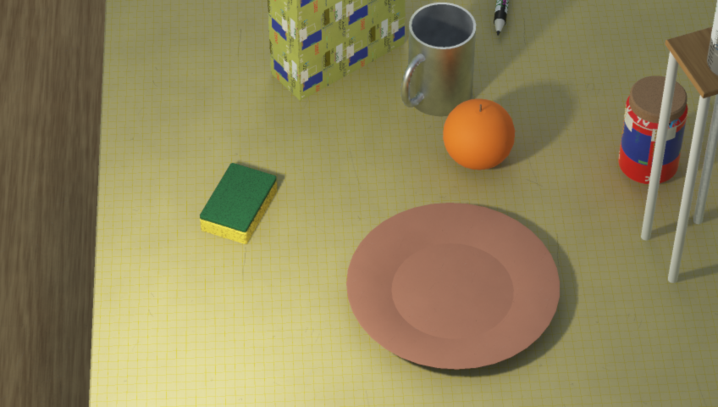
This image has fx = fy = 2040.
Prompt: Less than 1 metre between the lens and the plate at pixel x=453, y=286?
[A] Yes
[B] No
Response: [B] No

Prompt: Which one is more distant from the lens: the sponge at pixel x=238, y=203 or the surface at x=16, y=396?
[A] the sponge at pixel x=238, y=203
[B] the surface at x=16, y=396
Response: [B] the surface at x=16, y=396

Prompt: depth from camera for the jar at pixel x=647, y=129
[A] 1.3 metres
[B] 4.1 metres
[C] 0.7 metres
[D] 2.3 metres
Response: [D] 2.3 metres

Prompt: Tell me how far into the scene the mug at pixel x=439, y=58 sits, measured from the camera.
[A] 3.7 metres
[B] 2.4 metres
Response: [B] 2.4 metres

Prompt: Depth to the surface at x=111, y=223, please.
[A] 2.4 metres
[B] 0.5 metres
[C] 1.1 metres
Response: [A] 2.4 metres

